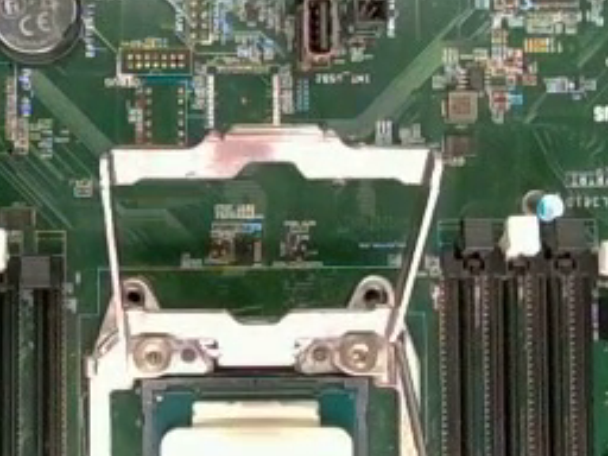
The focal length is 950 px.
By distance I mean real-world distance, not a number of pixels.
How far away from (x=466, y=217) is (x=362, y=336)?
37 mm

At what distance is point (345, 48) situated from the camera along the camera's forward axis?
22.2 centimetres

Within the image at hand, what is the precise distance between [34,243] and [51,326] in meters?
0.020

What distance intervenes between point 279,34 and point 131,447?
0.333 feet

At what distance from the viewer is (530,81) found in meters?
0.227

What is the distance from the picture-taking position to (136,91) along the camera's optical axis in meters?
0.217

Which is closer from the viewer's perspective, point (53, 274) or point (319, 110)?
point (53, 274)

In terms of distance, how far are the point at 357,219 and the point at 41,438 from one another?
0.088 metres

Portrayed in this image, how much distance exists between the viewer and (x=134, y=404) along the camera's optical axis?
215 mm

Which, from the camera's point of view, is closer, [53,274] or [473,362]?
[53,274]

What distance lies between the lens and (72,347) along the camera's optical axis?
0.214m

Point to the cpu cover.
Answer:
[267, 153]

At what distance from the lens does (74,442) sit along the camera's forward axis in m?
0.214

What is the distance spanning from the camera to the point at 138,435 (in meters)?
0.215

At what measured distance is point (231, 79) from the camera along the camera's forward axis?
0.219 m

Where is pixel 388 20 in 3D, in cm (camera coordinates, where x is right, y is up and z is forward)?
(1.9, 4.9, 22.2)

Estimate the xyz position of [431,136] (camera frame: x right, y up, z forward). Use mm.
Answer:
(29, 22, 225)
